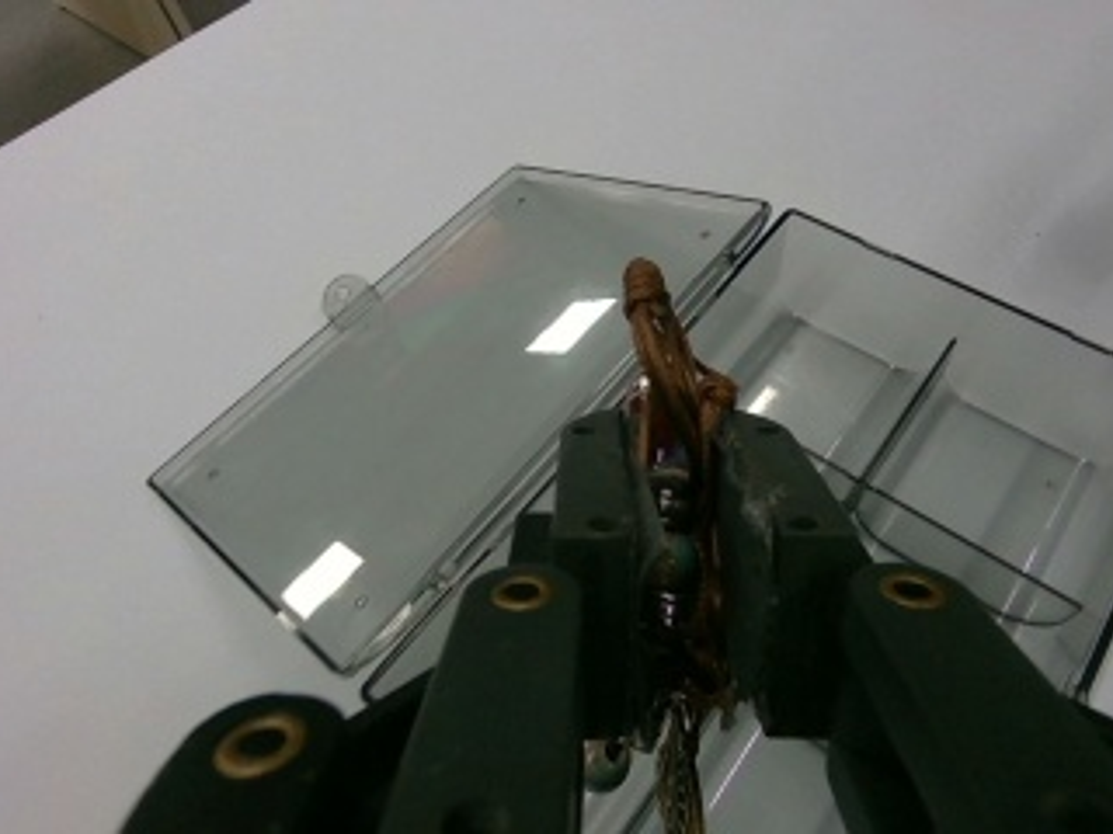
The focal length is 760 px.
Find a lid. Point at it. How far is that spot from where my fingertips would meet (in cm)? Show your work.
Where the fingertips would meet: at (677, 460), depth ≈ 11.2 cm
Lid: at (464, 394), depth ≈ 26.1 cm
Forward = object depth − fingertip depth = 26.1 − 11.2 = 14.9 cm
Right of the fingertips ≈ -5.9 cm
Down from the fingertips ≈ -1.4 cm
Total distance = √(forward² + right² + down²) = √(14.9² + (-5.9)² + (-1.4)²) = 16.1 cm
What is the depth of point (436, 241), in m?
0.305
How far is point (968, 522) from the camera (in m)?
0.220
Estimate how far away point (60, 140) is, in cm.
36.9
